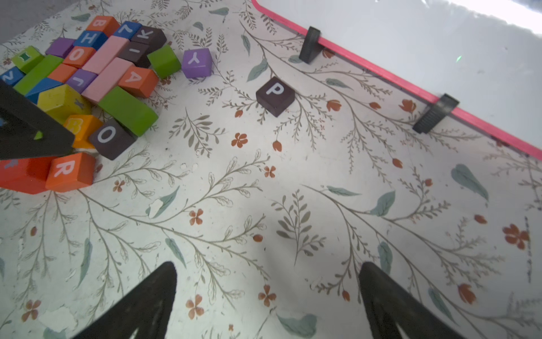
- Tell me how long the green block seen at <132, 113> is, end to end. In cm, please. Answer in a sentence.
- I'd guess 6.3 centimetres.
